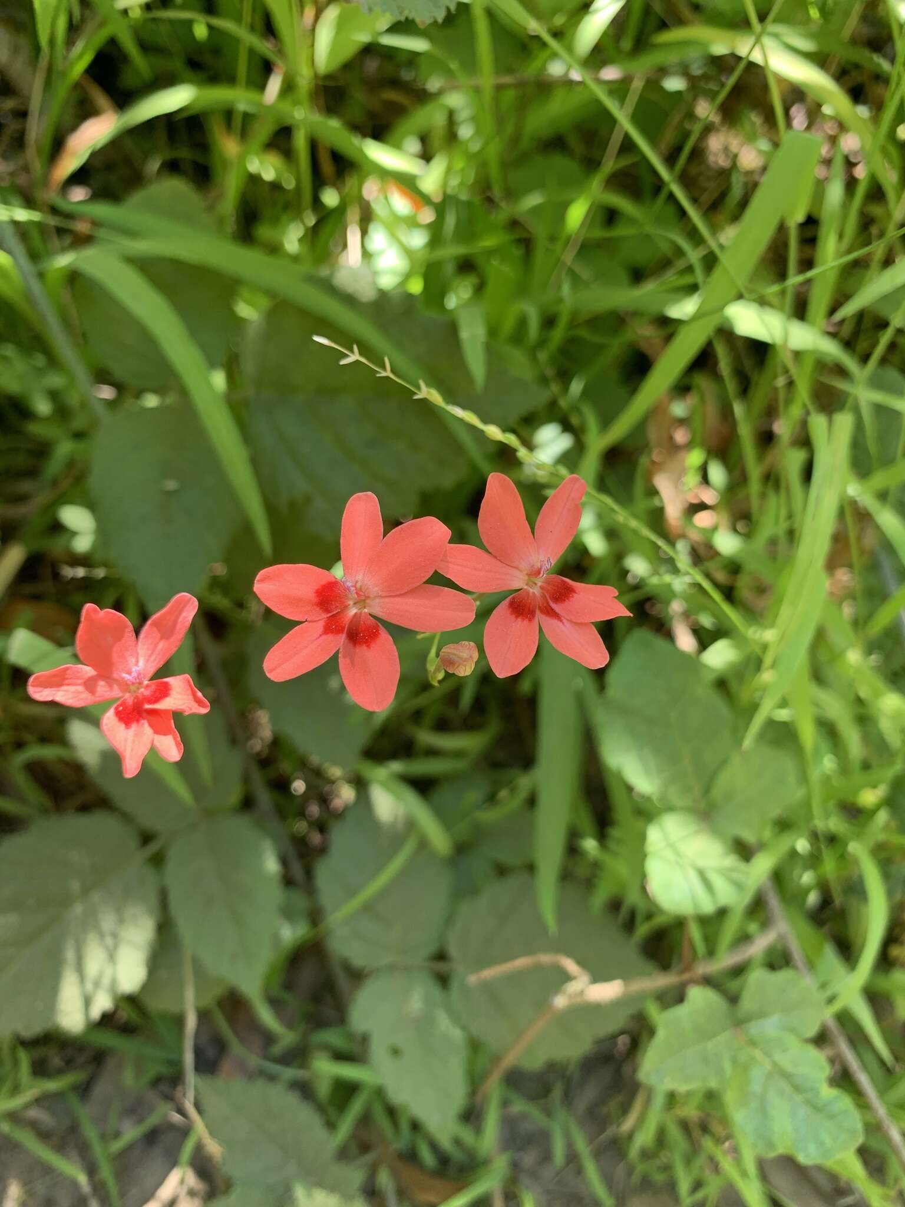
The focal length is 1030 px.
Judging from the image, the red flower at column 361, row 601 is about 1.2 inches long.
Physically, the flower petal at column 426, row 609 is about 0.5 inches in length.
